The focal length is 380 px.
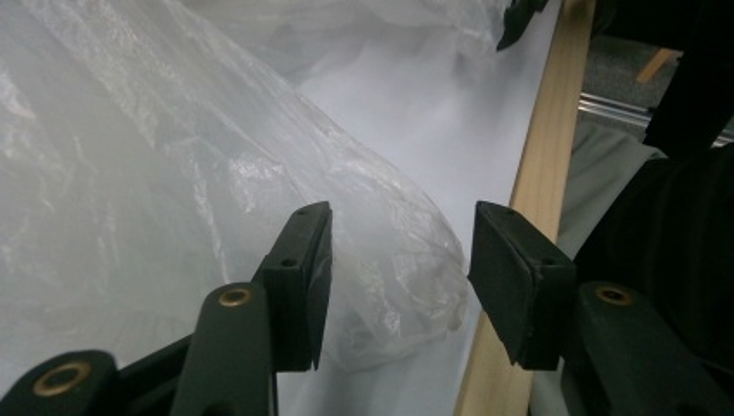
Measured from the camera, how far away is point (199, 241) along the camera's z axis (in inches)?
5.62

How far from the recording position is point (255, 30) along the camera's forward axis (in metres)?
0.209

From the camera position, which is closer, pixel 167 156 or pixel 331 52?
pixel 167 156

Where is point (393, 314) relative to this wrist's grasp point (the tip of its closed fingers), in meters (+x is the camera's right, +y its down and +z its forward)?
(-0.001, 0.026, 0.005)

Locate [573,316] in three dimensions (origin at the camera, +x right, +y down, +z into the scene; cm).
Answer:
(3.8, 2.0, 6.9)

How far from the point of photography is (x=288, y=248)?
0.077 metres

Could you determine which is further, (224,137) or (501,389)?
(224,137)

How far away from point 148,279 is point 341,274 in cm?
7.0

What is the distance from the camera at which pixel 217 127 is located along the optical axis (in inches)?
6.86

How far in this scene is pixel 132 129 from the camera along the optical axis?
6.80 inches

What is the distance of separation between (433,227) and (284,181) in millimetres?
65

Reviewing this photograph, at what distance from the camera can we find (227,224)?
147 millimetres

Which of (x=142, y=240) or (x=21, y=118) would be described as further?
(x=21, y=118)

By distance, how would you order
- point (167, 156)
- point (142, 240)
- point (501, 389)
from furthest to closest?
1. point (167, 156)
2. point (142, 240)
3. point (501, 389)

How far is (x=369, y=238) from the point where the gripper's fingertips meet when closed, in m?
0.027

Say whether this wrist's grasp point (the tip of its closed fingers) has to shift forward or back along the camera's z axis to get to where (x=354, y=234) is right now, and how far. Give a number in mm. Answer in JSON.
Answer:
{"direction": "forward", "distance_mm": 26}

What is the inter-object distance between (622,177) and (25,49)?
0.383 metres

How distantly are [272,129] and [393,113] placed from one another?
60 millimetres

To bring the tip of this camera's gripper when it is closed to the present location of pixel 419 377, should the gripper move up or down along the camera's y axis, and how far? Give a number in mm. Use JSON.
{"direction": "down", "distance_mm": 48}

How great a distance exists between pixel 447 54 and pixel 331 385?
17.6 cm

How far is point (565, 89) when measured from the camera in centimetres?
21.0

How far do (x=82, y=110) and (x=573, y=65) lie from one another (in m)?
0.266

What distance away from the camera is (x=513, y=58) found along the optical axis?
20.8 cm

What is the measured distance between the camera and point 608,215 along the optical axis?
265 millimetres

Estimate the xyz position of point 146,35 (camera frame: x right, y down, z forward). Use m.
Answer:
(-0.115, -0.090, 0.193)

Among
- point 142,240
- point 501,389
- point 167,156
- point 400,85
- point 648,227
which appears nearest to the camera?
point 501,389

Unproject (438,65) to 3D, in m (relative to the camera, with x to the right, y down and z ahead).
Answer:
(0.039, -0.078, 0.204)
